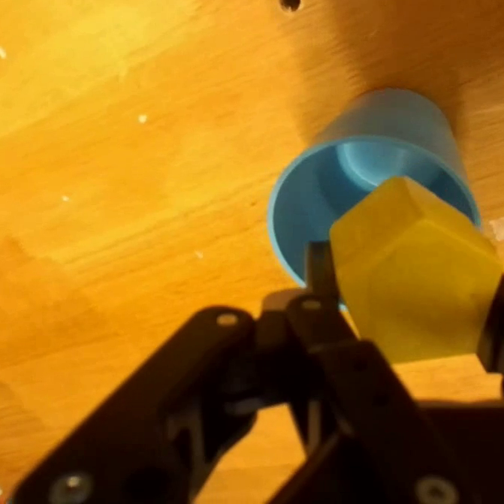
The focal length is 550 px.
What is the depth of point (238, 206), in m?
0.298
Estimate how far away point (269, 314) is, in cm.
13.1
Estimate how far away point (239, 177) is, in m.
0.288
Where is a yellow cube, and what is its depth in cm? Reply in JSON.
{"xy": [415, 258], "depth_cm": 13.1}
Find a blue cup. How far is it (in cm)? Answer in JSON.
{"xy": [388, 138], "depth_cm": 17.6}
